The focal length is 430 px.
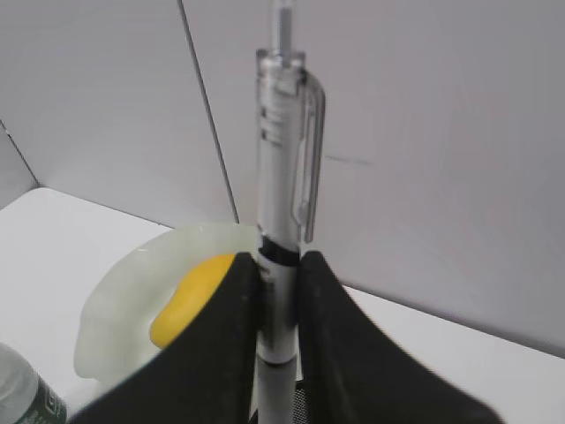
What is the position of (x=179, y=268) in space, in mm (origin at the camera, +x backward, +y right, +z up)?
(-501, -121, -84)

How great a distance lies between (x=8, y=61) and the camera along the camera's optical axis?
551mm

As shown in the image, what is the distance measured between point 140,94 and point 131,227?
0.22 m

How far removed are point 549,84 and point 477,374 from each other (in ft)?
0.80

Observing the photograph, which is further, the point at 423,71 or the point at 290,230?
the point at 423,71

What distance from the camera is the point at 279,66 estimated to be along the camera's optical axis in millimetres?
93

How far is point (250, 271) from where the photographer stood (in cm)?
10.5

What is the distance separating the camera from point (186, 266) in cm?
50.2

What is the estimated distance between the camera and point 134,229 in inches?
23.86

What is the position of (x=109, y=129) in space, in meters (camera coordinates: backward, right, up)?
(-0.530, -0.212, 0.080)

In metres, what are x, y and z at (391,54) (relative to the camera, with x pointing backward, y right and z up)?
(-0.299, 0.074, 0.097)

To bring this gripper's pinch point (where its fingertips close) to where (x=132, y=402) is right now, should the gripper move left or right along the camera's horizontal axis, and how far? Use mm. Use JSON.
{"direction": "left", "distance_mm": 20}

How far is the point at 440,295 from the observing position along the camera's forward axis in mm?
418

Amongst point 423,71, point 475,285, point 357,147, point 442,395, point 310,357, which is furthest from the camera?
point 475,285

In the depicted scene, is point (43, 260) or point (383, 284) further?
point (43, 260)

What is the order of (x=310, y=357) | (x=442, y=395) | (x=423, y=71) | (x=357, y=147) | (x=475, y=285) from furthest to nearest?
(x=475, y=285) > (x=357, y=147) > (x=423, y=71) > (x=310, y=357) > (x=442, y=395)

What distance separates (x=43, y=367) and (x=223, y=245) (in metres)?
0.22

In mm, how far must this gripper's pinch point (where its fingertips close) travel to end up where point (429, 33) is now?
225

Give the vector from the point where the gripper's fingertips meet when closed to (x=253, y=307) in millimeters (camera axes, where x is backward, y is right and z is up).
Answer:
(23, -6, 0)

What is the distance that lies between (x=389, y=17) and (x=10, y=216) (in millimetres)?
642

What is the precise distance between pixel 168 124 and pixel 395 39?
267 mm

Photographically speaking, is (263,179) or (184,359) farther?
(263,179)

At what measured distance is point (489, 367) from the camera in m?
0.37

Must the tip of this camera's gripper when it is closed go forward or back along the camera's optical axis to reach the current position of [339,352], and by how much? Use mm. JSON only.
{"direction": "back", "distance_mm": 48}

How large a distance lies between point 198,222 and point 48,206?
0.927ft

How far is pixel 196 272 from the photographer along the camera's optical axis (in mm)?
450

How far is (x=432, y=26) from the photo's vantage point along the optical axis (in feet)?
0.91
